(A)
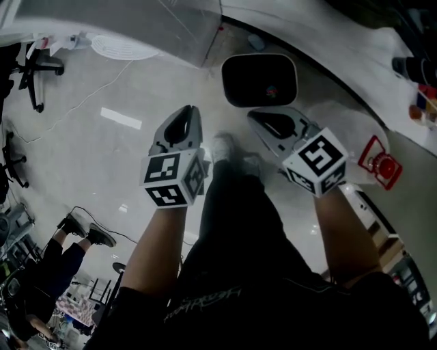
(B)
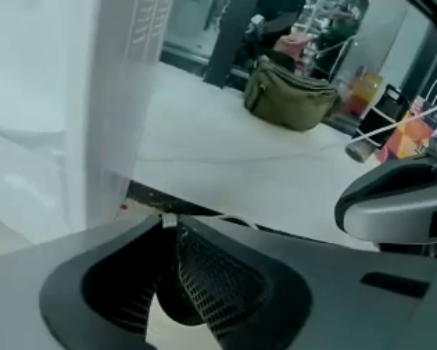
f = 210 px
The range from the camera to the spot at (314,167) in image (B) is 58.1 cm.
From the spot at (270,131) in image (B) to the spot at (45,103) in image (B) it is 53.5 cm.
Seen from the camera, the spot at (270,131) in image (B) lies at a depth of 58.6 cm.
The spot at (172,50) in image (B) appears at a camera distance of 63.9 cm.
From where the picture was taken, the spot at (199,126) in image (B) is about 50.2 cm away.
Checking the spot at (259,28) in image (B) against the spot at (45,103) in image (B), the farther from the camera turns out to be the spot at (259,28) in image (B).
